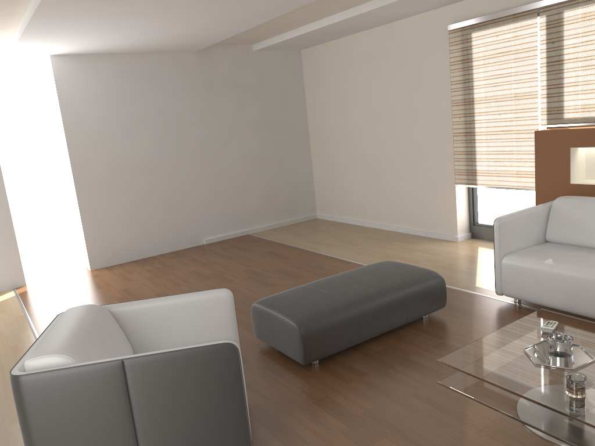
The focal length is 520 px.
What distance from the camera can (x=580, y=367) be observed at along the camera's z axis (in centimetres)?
232

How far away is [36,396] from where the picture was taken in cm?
203

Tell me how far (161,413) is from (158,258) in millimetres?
4521

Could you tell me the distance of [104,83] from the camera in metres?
6.09

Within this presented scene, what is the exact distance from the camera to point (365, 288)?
3.51 m

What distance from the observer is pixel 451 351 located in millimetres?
3239

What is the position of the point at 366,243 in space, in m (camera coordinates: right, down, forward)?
(0.83, 0.24, 6.15)

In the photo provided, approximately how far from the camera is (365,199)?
6979mm

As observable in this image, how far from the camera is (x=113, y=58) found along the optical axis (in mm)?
6110

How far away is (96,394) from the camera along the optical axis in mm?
2063

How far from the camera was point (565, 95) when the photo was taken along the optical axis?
4473 millimetres

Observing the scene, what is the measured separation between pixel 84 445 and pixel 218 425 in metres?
0.54

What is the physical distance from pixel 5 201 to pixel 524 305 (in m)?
5.29

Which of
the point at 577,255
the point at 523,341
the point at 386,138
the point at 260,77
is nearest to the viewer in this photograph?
the point at 523,341

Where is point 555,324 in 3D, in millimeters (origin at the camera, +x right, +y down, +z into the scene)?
(1370, 539, 2739)

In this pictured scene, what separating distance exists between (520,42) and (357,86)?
2.35 m

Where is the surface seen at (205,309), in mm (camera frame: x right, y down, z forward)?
(-500, 471, 2796)

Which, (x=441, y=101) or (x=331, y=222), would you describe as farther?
(x=331, y=222)

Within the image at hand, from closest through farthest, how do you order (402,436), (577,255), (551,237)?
(402,436) → (577,255) → (551,237)

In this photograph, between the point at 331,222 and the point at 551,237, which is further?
the point at 331,222

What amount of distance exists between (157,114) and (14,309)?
111 inches

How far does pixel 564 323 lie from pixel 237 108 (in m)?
5.29
